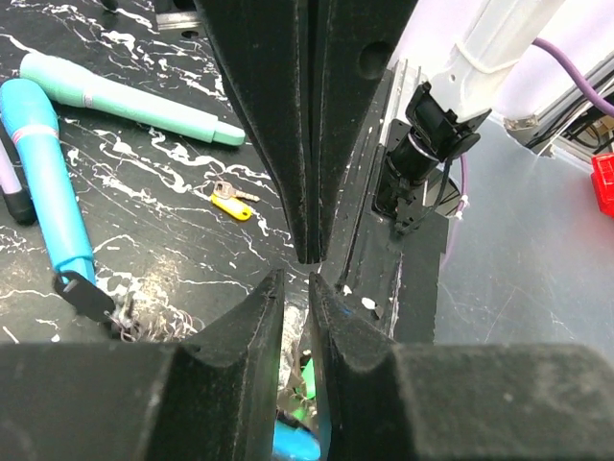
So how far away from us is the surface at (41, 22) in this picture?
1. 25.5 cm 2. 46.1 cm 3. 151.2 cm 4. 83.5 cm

2

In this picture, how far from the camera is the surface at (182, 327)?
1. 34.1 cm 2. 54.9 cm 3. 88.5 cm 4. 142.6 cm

1

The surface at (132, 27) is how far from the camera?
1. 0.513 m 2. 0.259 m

1

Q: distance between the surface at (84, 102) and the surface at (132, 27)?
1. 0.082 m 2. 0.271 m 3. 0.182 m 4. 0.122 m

3

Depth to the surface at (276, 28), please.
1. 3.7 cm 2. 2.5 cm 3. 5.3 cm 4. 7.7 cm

4

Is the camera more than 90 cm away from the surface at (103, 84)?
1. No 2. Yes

1

